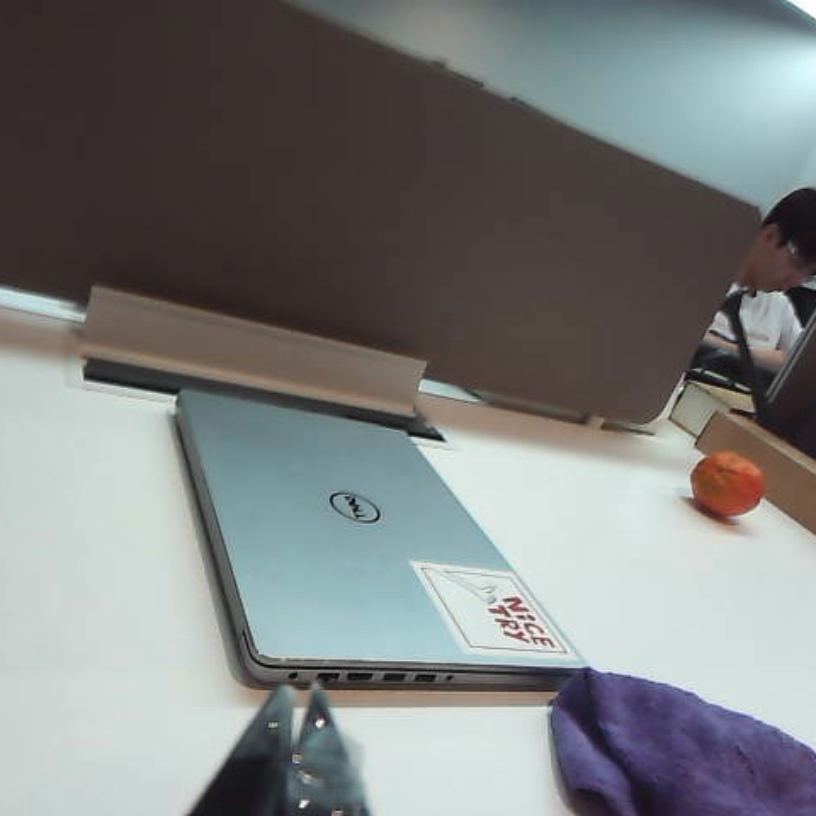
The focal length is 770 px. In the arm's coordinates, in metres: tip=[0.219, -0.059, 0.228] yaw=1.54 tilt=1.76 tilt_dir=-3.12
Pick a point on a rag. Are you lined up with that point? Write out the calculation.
Rag: at (682, 755)
Going straight down, the gripper lands: below the image
Offset right in the image ≈ 0.240 m
Offset up in the image ≈ 0.265 m
Image right, in the arm's axes = (cos(yaw), sin(yaw)) = (cos(1.54), sin(1.54)) = (0.031, 1.000)
Image up, in the arm's axes = (-sin(yaw), cos(yaw)) = (-1.000, 0.031)
Move = offset right × image right + offset up × image up = 0.240 × (0.031, 1.000) + 0.265 × (-1.000, 0.031) = (-0.258, 0.248) m
Target = tip + move = (0.219, -0.059) + (-0.258, 0.248) = (-0.039, 0.189) m
Length of the move = √((-0.258)² + 0.248²) = 0.358 m
Lined up (within 0.02 m)? 0.358 ≥ 0.02, so no
